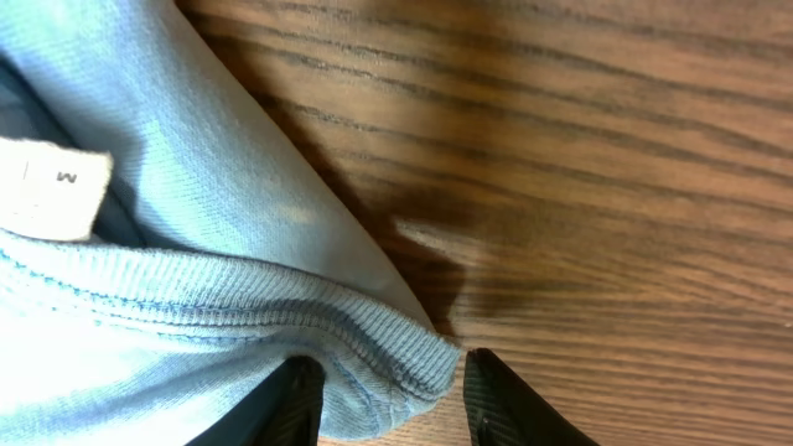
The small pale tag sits 8.3 centimetres from the gripper's fingertips.
